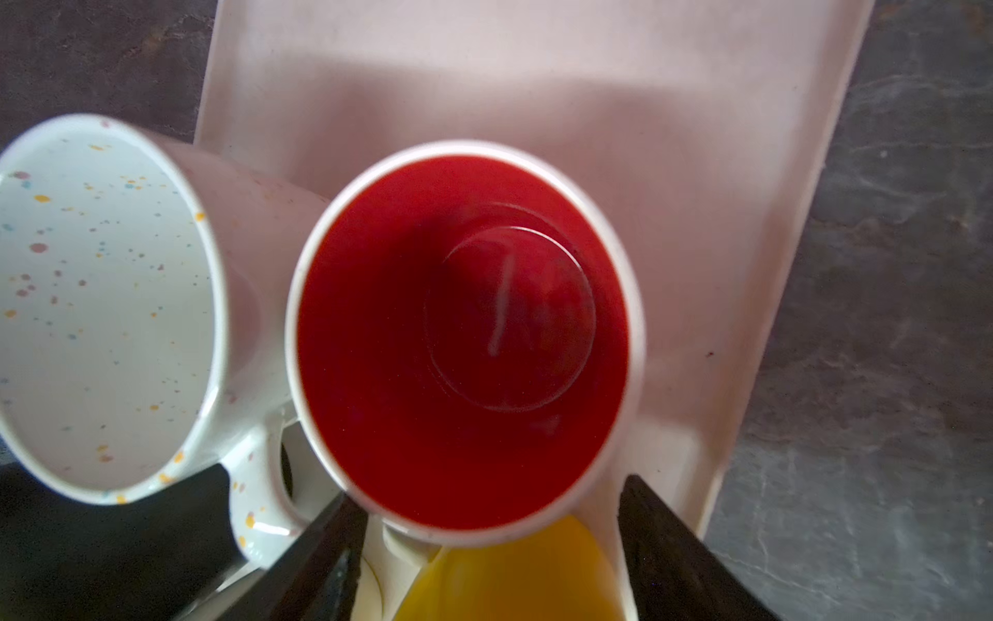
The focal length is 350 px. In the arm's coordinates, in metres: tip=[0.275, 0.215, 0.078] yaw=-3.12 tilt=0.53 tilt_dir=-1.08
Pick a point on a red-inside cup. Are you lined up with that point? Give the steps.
Red-inside cup: at (467, 322)
Spot straight below the gripper: (523, 422)
Error right in the image ~ -0.022 m
Error up in the image ~ 0.042 m
Image right, in the arm's axes = (cos(yaw), sin(yaw)) = (cos(-3.12), sin(-3.12)) = (-1.000, -0.022)
Image up, in the arm's axes = (-sin(yaw), cos(yaw)) = (0.022, -1.000)
Move = error right * image right + error up * image up = -0.022 * (-1.000, -0.022) + 0.042 * (0.022, -1.000) = (0.023, -0.042) m
New position = tip + move = (0.275, 0.215) + (0.023, -0.042) = (0.298, 0.173) m
Length of the move = sqrt(0.023**2 + (-0.042)**2) = 0.048 m
Lined up (within 0.02 m)? 0.048 >= 0.02, so no
